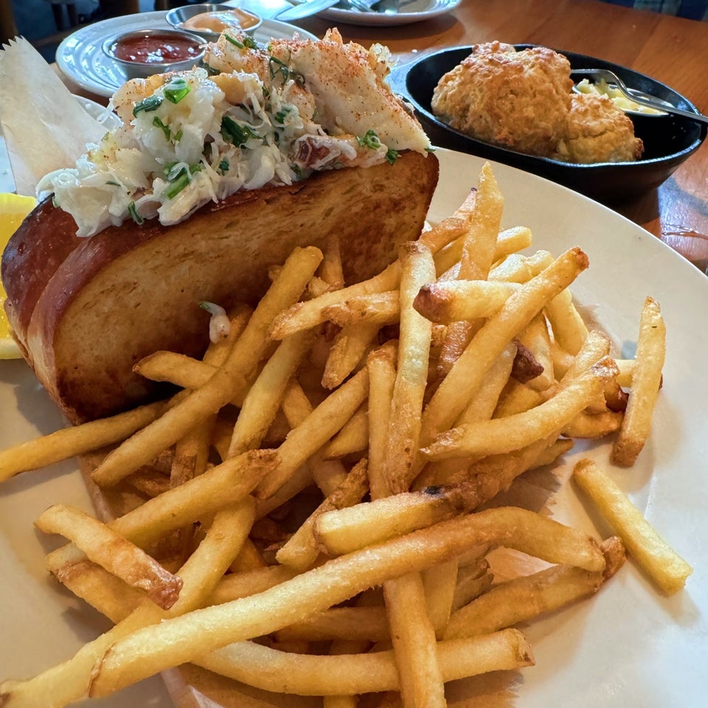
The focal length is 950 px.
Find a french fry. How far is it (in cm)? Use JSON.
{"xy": [333, 589], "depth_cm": 24.8}
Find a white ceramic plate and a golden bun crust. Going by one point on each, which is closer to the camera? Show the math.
White ceramic plate: pixel (107, 73), depth ≈ 52.9 cm
Golden bun crust: pixel (188, 270), depth ≈ 32.1 cm
Depths: 32.1 < 52.9
Closer to the camera: golden bun crust
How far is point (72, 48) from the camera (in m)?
0.540
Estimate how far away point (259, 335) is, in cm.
30.5
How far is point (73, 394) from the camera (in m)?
0.318
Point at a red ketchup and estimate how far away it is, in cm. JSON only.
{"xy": [155, 48], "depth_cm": 53.0}
